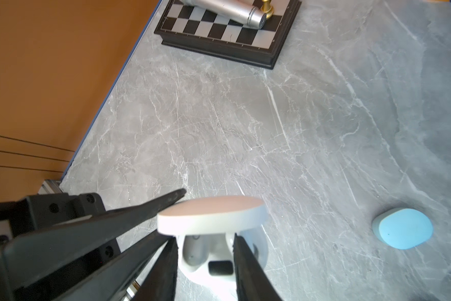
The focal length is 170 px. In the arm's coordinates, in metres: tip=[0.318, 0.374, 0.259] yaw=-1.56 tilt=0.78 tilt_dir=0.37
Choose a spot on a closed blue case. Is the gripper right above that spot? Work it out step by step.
Closed blue case: at (402, 228)
Where the gripper would land: (211, 242)
Error right in the picture ≈ 0.203 m
Error up in the picture ≈ -0.012 m (measured in the arm's xy plane; from this camera angle, the point appears above the landing spot)
Picture right, in the arm's axes = (cos(yaw), sin(yaw)) = (cos(-1.56), sin(-1.56)) = (0.011, -1.000)
Picture up, in the arm's axes = (-sin(yaw), cos(yaw)) = (1.000, 0.011)
Move = error right × picture right + error up × picture up = 0.203 × (0.011, -1.000) + (-0.012) × (1.000, 0.011) = (-0.010, -0.203) m
New position = tip + move = (0.318, 0.374) + (-0.010, -0.203) = (0.308, 0.171) m
Length of the move = √((-0.010)² + (-0.203)²) = 0.203 m
Lined up (within 0.02 m)? 0.203 ≥ 0.02, so no
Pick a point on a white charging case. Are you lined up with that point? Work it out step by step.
White charging case: at (221, 259)
Where the gripper would land: (211, 242)
Error right in the picture ≈ 0.005 m
Error up in the picture ≈ -0.010 m
Picture right, in the arm's axes = (cos(yaw), sin(yaw)) = (cos(-1.56), sin(-1.56)) = (0.011, -1.000)
Picture up, in the arm's axes = (-sin(yaw), cos(yaw)) = (1.000, 0.011)
Move = error right × picture right + error up × picture up = 0.005 × (0.011, -1.000) + (-0.010) × (1.000, 0.011) = (-0.010, -0.005) m
New position = tip + move = (0.318, 0.374) + (-0.010, -0.005) = (0.308, 0.369) m
Length of the move = √((-0.010)² + (-0.005)²) = 0.011 m
Lined up (within 0.02 m)? 0.011 < 0.02, so yes
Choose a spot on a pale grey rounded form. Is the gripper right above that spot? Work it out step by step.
Pale grey rounded form: at (192, 251)
Where the gripper would land: (211, 242)
Error right in the picture ≈ -0.011 m
Error up in the picture ≈ -0.005 m
Picture right, in the arm's axes = (cos(yaw), sin(yaw)) = (cos(-1.56), sin(-1.56)) = (0.011, -1.000)
Picture up, in the arm's axes = (-sin(yaw), cos(yaw)) = (1.000, 0.011)
Move = error right × picture right + error up × picture up = -0.011 × (0.011, -1.000) + (-0.005) × (1.000, 0.011) = (-0.005, 0.011) m
New position = tip + move = (0.318, 0.374) + (-0.005, 0.011) = (0.313, 0.385) m
Length of the move = √((-0.005)² + 0.011²) = 0.012 m
Lined up (within 0.02 m)? 0.012 < 0.02, so yes
